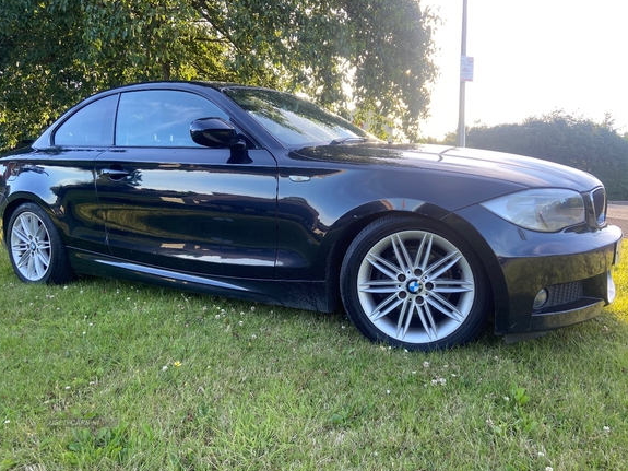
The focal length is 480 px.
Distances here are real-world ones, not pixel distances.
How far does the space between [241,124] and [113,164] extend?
104cm

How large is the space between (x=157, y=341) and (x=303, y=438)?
1.20 m

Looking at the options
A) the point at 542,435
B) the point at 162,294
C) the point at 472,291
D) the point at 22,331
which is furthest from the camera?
the point at 162,294

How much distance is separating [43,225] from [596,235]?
3857 millimetres

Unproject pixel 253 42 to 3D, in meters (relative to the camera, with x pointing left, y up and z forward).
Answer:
(0.92, 2.96, 7.32)

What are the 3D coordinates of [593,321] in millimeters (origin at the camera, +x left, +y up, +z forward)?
(-1614, -498, 2778)

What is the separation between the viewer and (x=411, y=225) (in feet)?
8.00

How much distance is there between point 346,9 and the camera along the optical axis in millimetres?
7908

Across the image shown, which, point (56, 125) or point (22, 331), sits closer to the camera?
point (22, 331)

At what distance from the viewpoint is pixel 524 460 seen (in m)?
1.58

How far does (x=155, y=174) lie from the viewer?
3103mm

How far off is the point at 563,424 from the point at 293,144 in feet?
6.48

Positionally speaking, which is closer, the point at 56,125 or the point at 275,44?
the point at 56,125

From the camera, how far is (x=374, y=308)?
257 centimetres

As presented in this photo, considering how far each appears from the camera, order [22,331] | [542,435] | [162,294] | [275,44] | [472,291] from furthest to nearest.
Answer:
[275,44] → [162,294] → [22,331] → [472,291] → [542,435]

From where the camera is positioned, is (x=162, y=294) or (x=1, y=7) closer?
(x=162, y=294)

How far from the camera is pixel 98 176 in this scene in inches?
133

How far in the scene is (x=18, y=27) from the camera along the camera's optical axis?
8.25 m

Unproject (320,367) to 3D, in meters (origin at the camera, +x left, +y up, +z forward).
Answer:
(-0.03, -0.62, 2.27)

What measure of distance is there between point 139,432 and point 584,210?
226 centimetres

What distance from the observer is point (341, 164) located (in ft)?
8.59

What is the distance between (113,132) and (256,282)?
5.60 ft

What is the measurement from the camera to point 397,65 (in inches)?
327
